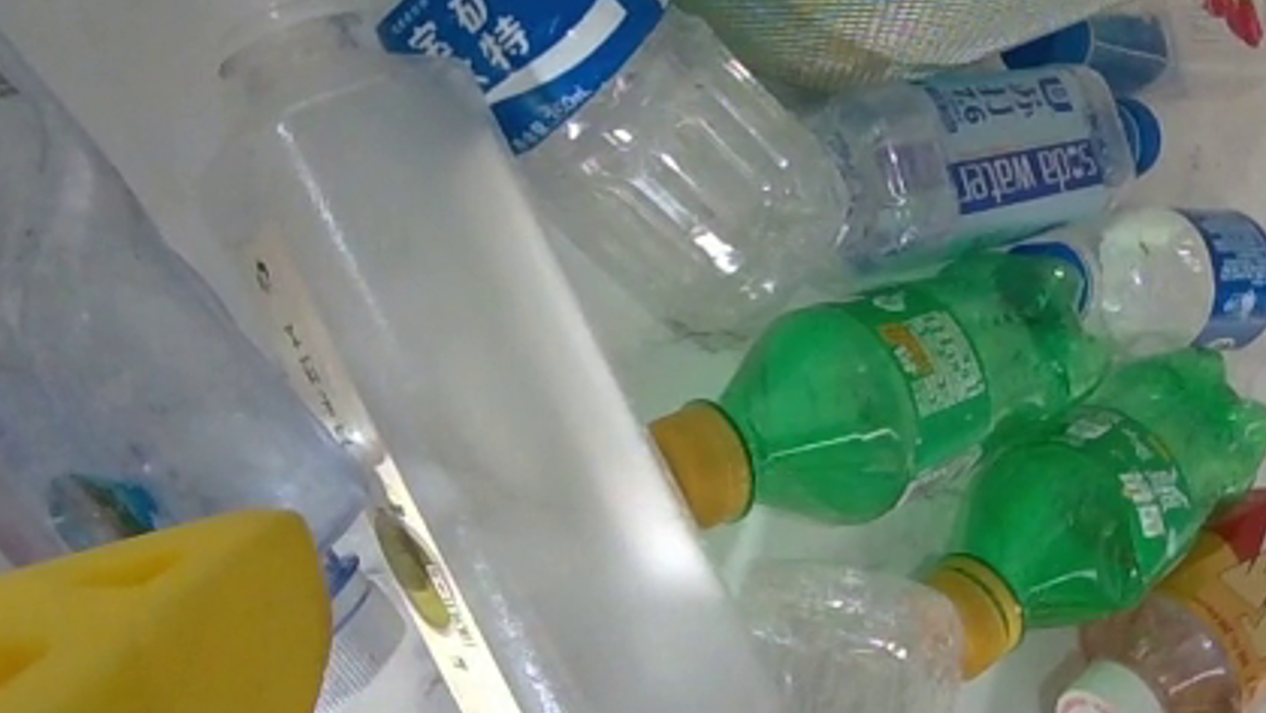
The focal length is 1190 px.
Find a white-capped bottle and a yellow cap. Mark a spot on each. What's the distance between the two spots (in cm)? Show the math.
White-capped bottle: pixel (575, 620), depth ≈ 25.0 cm
Yellow cap: pixel (702, 454), depth ≈ 28.9 cm
Difference across the image ≈ 3.6 cm
Depth difference = 28.9 − 25.0 = 3.9 cm
Total distance = √(difference across the image² + depth difference²) = √(3.6² + 3.9²) = 5.3 cm
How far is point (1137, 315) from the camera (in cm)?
42.2
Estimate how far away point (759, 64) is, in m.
0.35
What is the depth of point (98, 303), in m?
0.21
